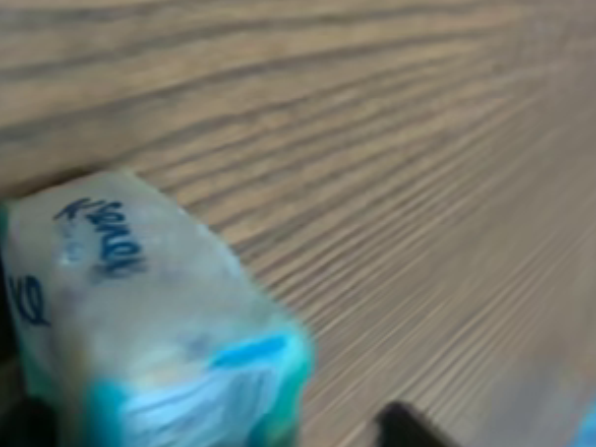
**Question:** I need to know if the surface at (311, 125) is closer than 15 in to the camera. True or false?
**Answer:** True.

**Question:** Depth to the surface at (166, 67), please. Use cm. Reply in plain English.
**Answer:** Looking through the camera, the surface at (166, 67) is about 11.5 cm away.

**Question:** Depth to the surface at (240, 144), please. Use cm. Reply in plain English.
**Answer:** Relative to the camera, the surface at (240, 144) sits at a depth of 13.7 cm.

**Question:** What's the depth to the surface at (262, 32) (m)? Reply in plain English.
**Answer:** In camera coordinates, the surface at (262, 32) has a depth of 0.133 m.

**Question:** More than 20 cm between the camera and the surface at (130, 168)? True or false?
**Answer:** False.

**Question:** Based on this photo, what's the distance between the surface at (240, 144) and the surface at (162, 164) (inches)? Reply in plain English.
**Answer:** The actual distance between the surface at (240, 144) and the surface at (162, 164) is close to 0.9 in.

